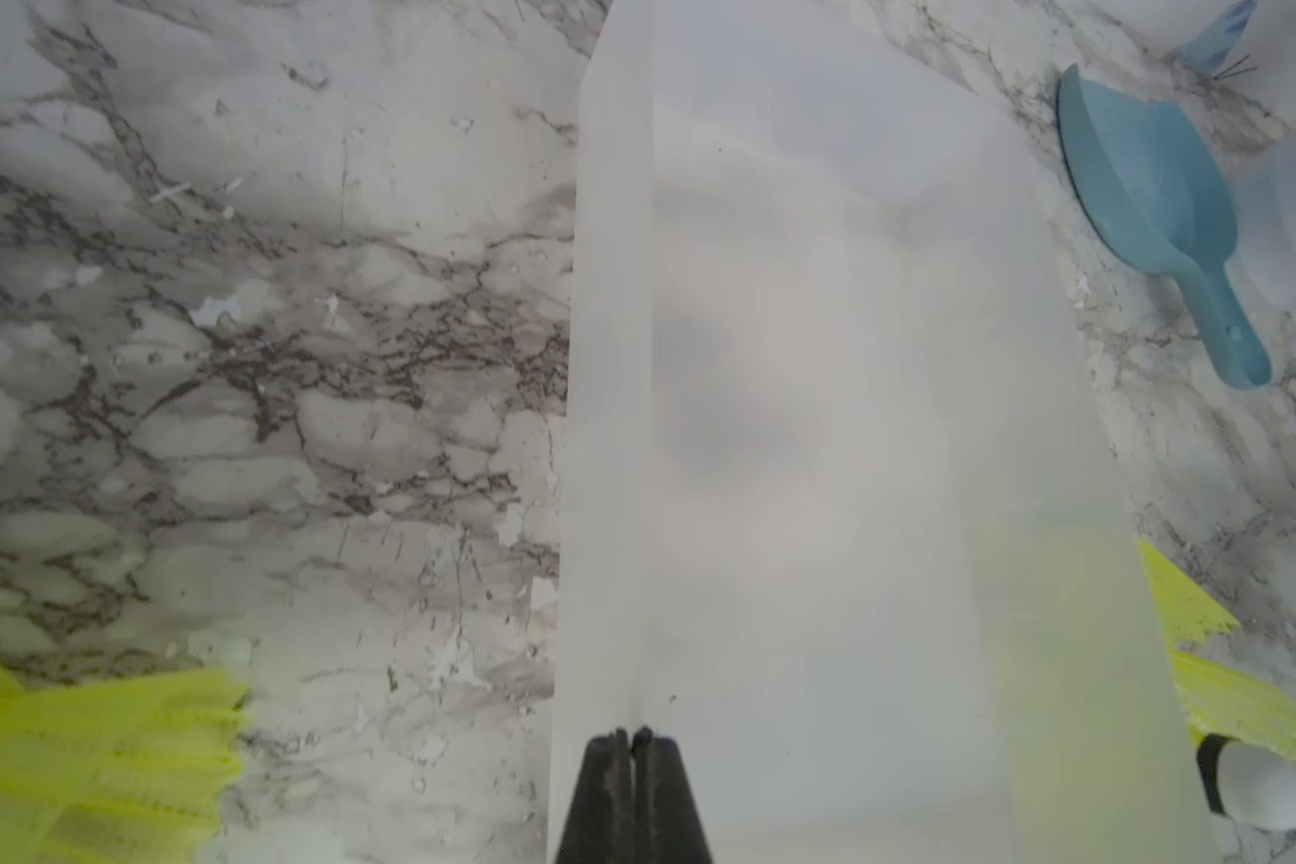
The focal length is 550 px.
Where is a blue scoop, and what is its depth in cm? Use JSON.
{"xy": [1151, 186], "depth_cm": 36.0}
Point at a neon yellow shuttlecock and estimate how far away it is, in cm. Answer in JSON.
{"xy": [14, 812], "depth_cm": 10.6}
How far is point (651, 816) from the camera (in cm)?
7.1
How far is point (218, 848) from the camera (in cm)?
13.8
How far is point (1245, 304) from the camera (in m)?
0.381
